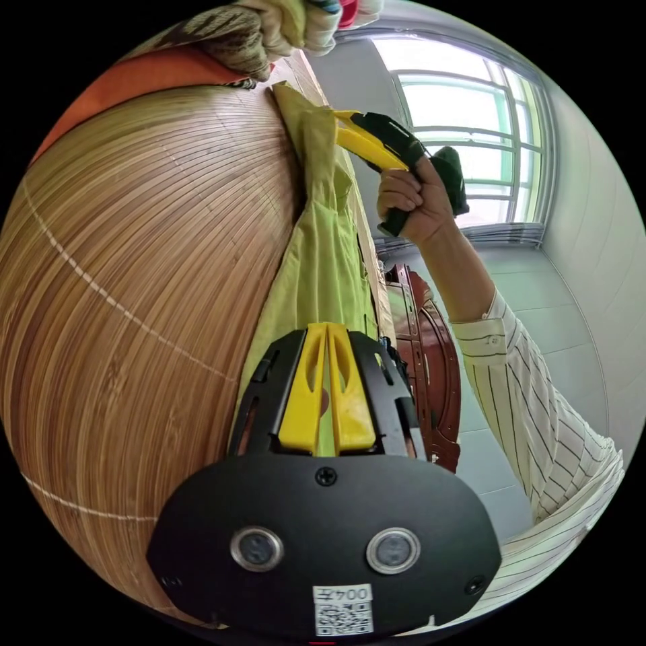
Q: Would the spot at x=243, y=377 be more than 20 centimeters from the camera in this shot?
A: No.
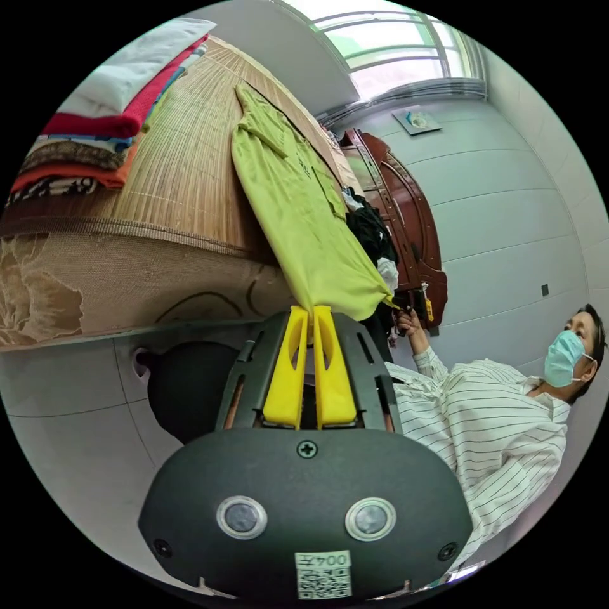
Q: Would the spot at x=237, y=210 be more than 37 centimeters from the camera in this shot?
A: No.
